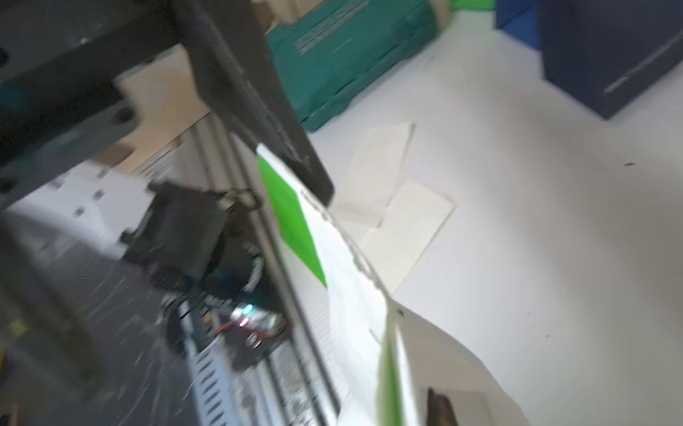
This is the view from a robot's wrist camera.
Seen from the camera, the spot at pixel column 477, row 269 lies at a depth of 41 centimetres.
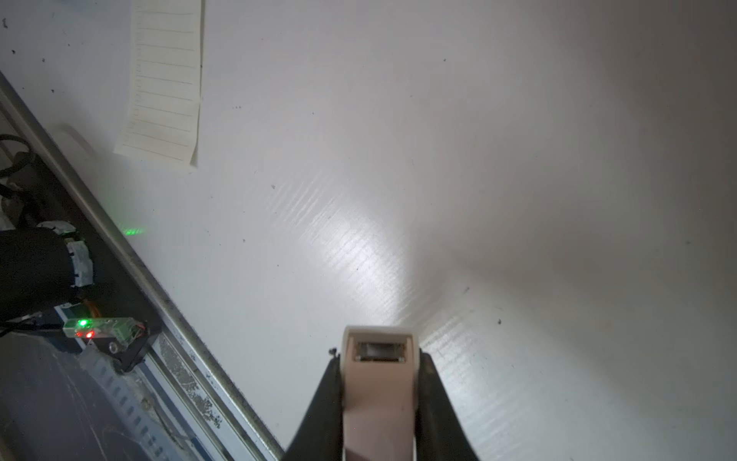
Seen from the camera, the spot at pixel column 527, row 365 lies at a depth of 14 centimetres.
